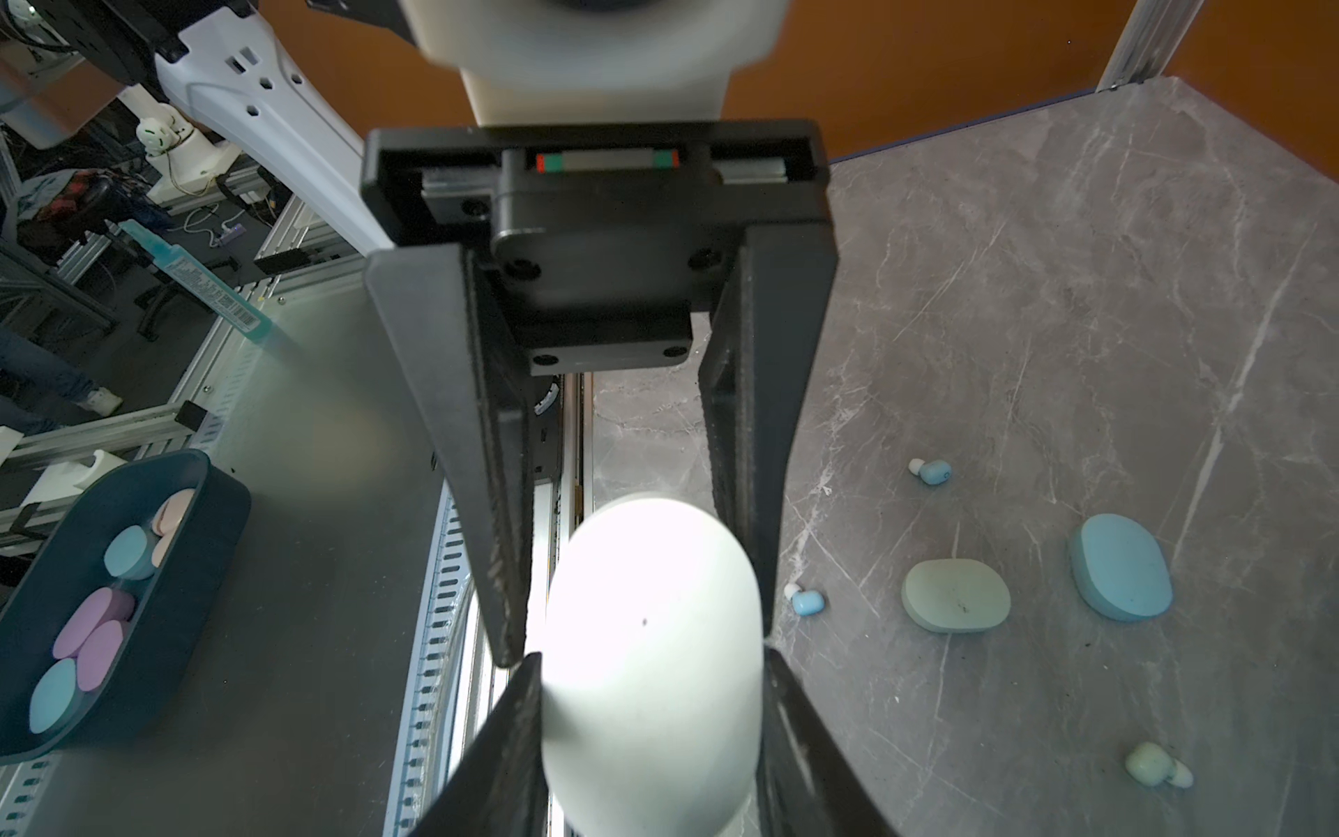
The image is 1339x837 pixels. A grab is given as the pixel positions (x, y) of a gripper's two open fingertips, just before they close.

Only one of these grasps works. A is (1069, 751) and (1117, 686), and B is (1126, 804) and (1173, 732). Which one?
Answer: B

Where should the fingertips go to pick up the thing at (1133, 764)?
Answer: [[1156, 728], [1158, 820]]

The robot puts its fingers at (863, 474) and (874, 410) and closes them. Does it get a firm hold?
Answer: No

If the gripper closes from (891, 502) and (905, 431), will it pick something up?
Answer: No

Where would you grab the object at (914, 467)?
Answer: [[921, 497], [933, 453]]

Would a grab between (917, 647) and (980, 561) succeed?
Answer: Yes

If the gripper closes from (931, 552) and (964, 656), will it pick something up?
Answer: Yes

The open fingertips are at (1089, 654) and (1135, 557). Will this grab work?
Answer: No

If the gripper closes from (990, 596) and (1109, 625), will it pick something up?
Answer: No

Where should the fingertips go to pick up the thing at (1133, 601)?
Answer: [[1066, 508], [1176, 641]]

